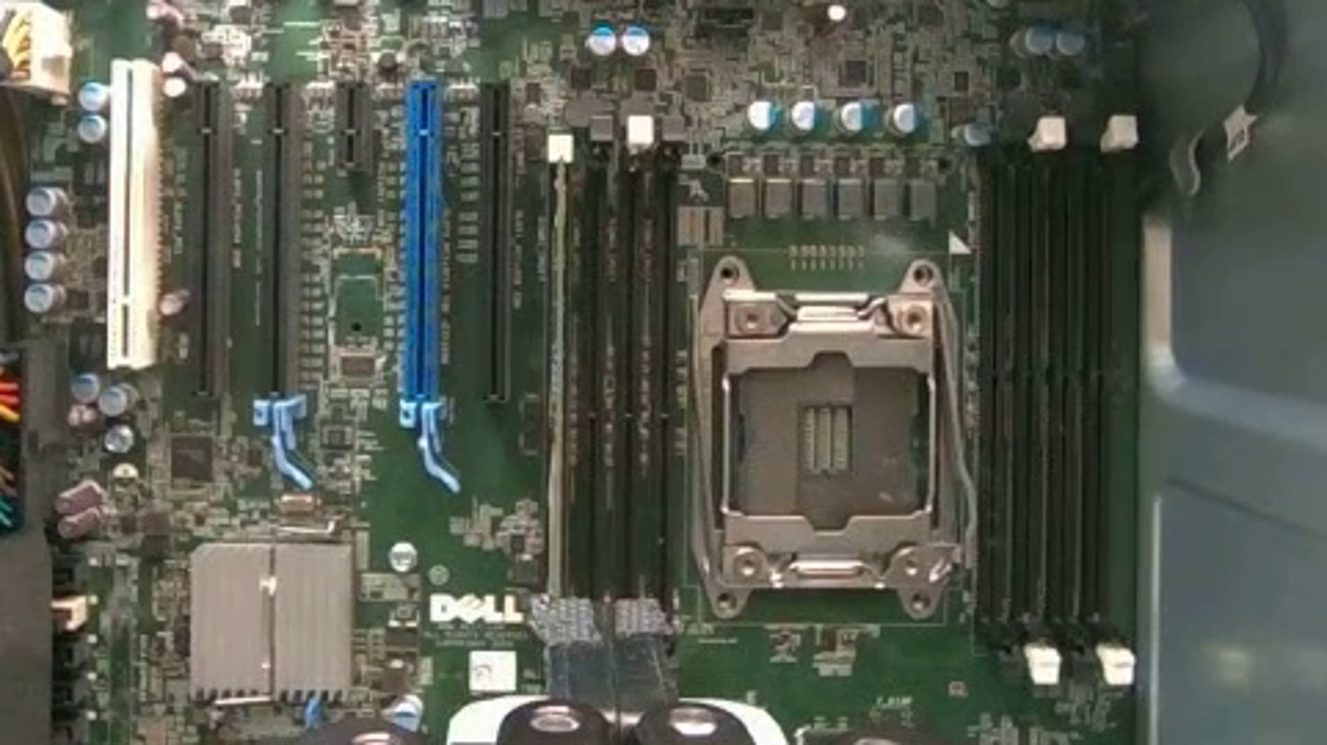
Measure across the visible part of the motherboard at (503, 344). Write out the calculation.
Physical size: about 30.9 cm
Edge pixels: (70, 348), (1135, 340)
Size in the image = sqrt((1135 - 70)^2 + (348 - 340)^2) = 1065 px
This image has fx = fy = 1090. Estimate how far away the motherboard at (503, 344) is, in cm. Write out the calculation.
Distance from the camera = focal length * physical size / size in the image = 1090 * 30.9 / 1065 = 31.6 cm
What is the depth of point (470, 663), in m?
0.314
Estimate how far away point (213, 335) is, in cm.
30.7
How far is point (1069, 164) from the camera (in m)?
0.311
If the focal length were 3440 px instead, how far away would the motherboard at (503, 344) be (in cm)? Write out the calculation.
Distance from the camera = focal length * physical size / size in the image = 3440 * 30.9 / 1065 = 99.8 cm
